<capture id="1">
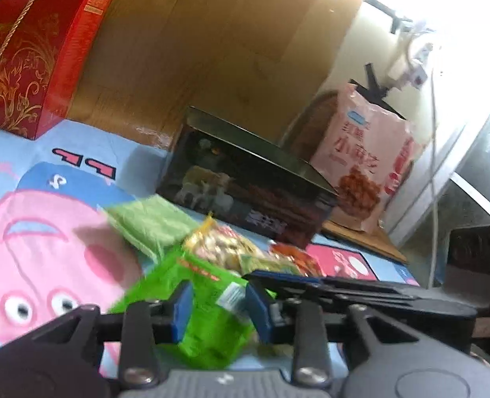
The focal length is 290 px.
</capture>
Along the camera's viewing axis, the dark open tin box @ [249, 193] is 0.31 m out.
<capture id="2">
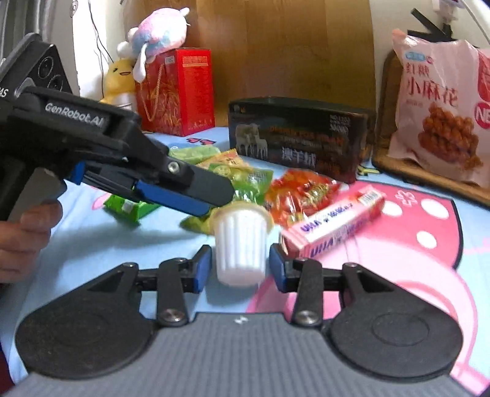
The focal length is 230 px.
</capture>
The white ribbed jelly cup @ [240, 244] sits 0.12 m from the camera.
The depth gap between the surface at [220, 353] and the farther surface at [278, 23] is 0.31 m.
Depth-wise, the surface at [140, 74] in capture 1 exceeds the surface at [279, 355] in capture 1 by 0.18 m.
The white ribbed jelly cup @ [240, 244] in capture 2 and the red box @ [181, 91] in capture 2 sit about 0.40 m from each other.
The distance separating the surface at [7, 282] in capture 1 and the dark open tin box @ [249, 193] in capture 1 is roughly 0.24 m.
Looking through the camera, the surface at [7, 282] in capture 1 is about 0.12 m away.
